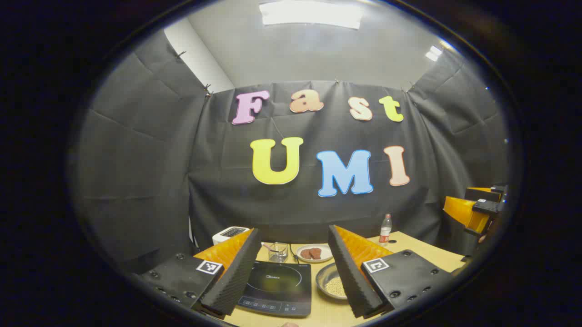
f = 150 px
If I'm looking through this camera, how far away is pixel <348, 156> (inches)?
35.9 in
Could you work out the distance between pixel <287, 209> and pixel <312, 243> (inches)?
12.3 in
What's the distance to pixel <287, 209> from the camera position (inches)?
34.1 in
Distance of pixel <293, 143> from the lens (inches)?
37.2 in
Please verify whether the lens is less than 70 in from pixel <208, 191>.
yes
